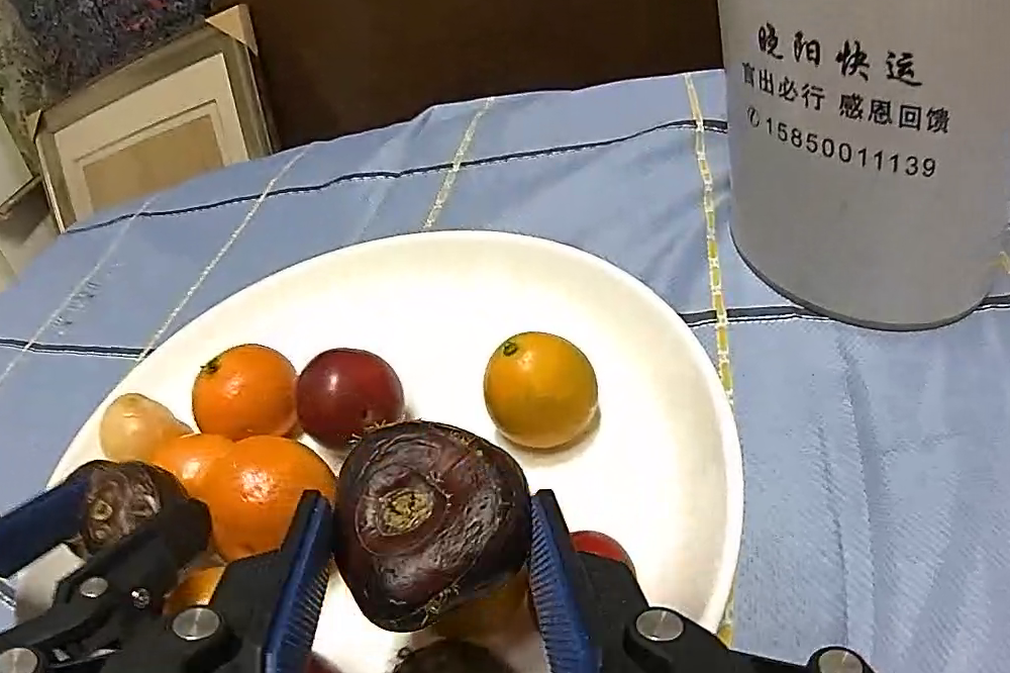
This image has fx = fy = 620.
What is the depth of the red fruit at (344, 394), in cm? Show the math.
Real span ≈ 3.8 cm
Endpoints: (298, 418), (393, 370)
Apparent span = √((393 - 298)² + (418 - 370)²) = 106 px
Distance = focal length · real span / apparent span = 620 · 3.8 / 106 = 22.2 cm
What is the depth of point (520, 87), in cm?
95.2
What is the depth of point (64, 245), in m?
0.557
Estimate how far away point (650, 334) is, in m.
0.198
